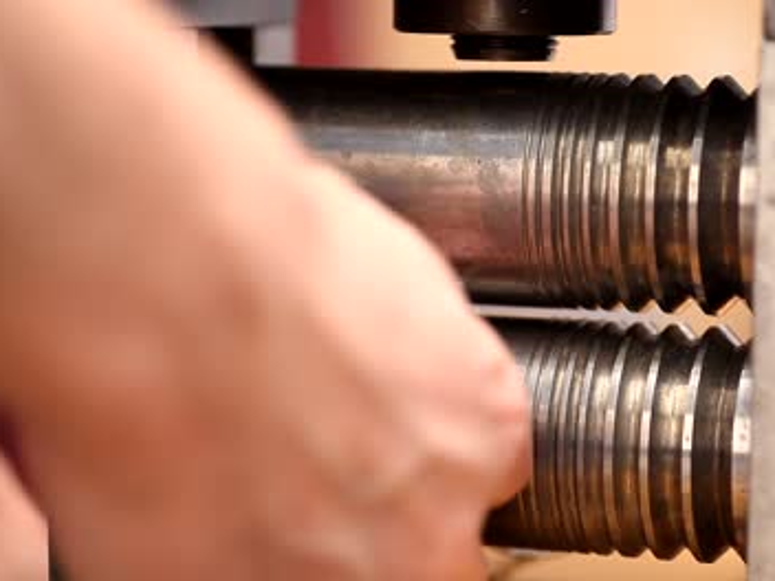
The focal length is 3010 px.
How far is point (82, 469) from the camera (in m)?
0.41
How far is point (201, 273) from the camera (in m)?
0.40
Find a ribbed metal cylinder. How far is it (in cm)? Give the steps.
Pixel: (551, 177)
Edge pixels: (260, 80), (749, 221)
Size in pixels = √((749 − 260)² + (221 − 80)²) = 509 px
Real size ≈ 11.1 cm
Depth = focal length × real size / size in pixels = 3010 × 11.1 / 509 = 65.6 cm
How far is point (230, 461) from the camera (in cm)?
40.6
